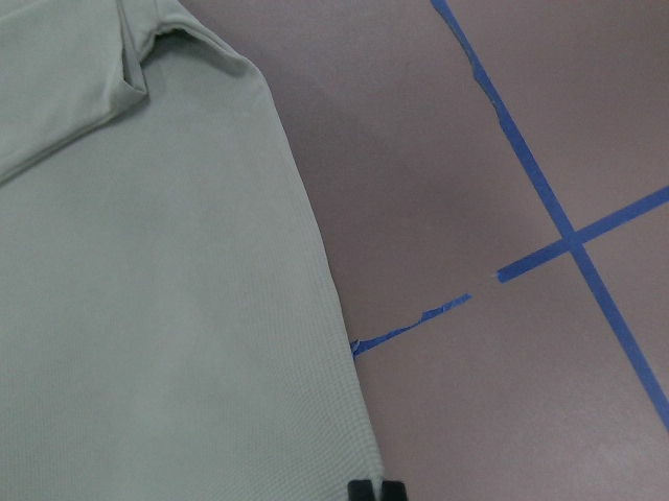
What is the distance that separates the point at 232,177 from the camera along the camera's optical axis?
0.398m

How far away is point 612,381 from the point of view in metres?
0.342

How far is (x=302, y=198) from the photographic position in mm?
379

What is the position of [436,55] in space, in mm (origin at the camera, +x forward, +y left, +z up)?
(375, -78, 150)

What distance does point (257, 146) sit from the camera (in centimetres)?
39.2

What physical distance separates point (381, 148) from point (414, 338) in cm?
14.8

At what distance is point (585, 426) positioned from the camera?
0.341 meters

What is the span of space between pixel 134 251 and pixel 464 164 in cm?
26.9

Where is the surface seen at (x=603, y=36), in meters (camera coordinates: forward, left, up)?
(0.361, -0.201, 0.160)

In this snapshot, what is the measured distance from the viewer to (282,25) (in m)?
0.390

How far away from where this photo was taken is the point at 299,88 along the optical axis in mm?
385

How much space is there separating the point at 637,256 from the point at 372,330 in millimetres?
198

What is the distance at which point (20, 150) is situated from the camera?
40.4 centimetres

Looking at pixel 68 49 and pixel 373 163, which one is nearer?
pixel 373 163

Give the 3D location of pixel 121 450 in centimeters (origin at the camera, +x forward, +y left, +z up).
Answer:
(35.2, 15.6, -14.7)

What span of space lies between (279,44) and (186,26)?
0.244 feet

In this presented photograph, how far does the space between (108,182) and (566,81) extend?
0.366 metres

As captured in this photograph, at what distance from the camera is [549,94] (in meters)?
0.363

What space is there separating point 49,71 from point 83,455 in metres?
0.311

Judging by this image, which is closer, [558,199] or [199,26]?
[558,199]

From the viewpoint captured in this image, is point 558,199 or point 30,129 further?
point 30,129
